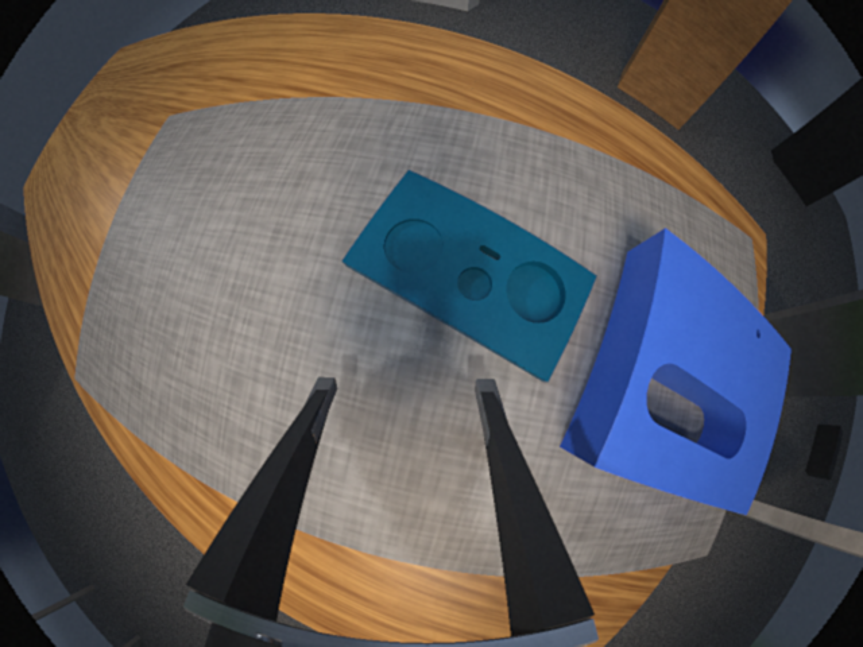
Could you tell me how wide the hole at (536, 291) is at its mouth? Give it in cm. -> 4
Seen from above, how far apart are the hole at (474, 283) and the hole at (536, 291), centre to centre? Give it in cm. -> 4
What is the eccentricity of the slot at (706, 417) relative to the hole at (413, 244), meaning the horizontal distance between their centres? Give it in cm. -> 20
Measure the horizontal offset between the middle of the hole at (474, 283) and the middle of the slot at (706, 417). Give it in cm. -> 16
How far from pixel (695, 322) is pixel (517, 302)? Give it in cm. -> 11
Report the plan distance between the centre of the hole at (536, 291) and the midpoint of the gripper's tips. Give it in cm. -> 9
